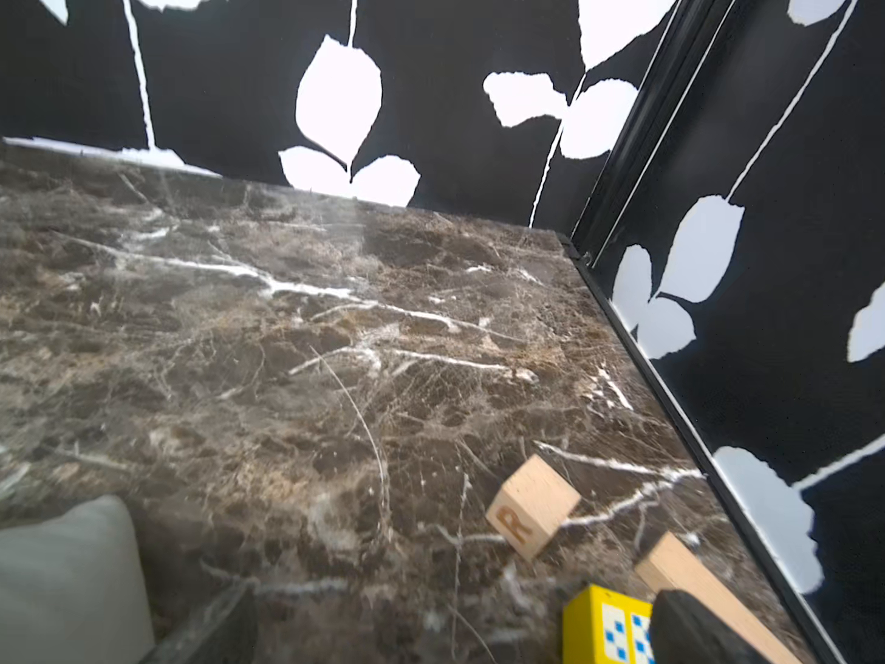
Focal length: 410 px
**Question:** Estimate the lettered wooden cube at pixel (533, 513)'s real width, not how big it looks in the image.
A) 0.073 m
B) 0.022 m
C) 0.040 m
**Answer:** C)

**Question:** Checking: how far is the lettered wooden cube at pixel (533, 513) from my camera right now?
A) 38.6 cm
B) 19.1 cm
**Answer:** B)

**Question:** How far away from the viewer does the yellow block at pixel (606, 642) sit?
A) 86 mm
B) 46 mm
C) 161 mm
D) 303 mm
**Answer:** C)

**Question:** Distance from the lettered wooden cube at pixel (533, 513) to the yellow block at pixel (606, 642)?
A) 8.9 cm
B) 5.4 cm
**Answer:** B)

